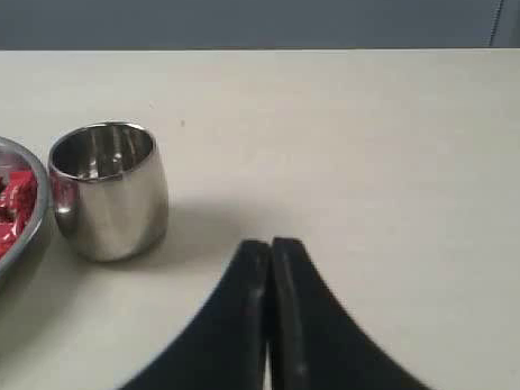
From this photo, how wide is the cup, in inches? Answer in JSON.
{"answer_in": 2.8}
